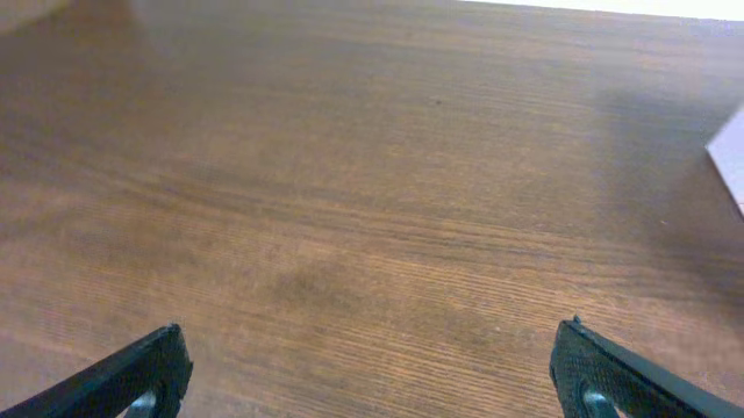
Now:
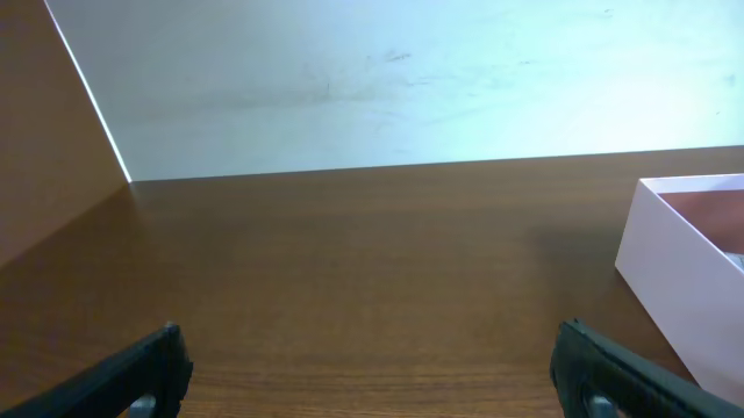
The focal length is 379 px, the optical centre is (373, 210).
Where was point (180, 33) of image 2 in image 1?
out of view
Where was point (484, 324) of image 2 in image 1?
[531, 187]
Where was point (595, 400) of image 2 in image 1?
on the gripper
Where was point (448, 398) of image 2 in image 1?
[477, 258]
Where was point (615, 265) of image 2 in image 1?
[707, 148]
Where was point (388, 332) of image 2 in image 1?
[415, 179]
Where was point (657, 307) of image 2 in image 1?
out of view
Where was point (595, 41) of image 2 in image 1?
out of view
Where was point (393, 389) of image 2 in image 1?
[414, 239]
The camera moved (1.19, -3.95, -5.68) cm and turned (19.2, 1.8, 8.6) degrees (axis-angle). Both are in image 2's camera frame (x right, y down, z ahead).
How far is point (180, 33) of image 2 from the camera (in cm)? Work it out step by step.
Same point in image 1: out of view, so can't triangulate
Depth ~ 57.6 cm
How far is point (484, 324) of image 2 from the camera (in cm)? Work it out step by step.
Same point in image 1: (531, 187)
Lens distortion: small
Without the rotation = (531, 187) rotated by (-19.2, -1.8, -8.6) degrees = (525, 292)
Disparity in x = 525 - 484 = 41 px
Pixels from centre = 525 - 373 = 152 px
Depth = (focal length * move right - pixels from centre * move ahead) / disparity = (379 * 1.19 - 152 * (-5.68)) / 41 = (451.01 - (-863.36)) / 41 = 1314.37 / 41 = 32.1 cm
